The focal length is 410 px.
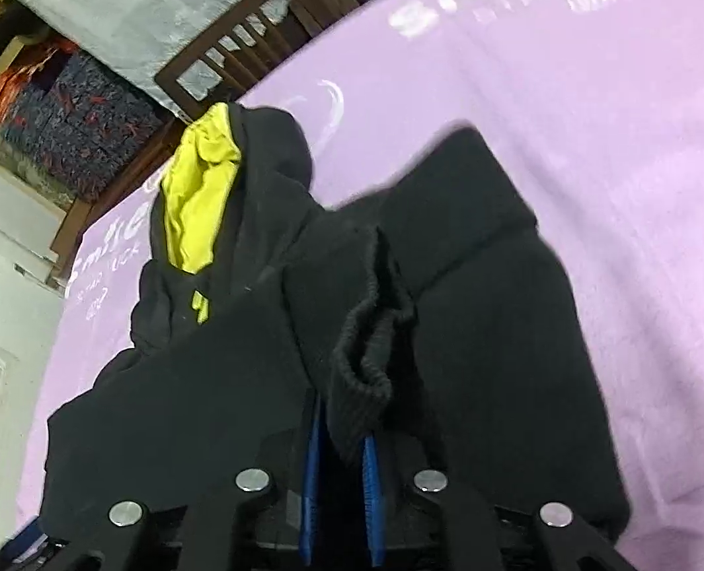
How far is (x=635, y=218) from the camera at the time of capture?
121 mm

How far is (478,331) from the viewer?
0.376 ft

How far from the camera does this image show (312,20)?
2.203ft

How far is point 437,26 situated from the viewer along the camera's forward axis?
279 millimetres

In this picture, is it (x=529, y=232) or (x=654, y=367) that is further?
(x=529, y=232)

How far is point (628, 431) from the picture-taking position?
97 millimetres

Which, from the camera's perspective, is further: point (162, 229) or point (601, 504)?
point (162, 229)

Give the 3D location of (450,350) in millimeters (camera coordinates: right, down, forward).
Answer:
(29, 19, 115)

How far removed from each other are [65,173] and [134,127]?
1.196ft

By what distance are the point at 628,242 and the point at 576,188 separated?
3.2 centimetres

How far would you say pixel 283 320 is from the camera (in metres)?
0.149

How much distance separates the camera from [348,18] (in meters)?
0.398

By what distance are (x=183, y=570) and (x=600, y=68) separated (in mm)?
252

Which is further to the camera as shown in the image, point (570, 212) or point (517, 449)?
point (570, 212)

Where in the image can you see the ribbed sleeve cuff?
(367,371)

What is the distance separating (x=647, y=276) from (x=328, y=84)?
0.301 meters

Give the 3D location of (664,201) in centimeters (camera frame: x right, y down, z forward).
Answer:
(11.6, -3.3, 11.5)

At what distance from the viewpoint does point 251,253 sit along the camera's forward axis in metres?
0.224

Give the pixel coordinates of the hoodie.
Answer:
(225, 398)
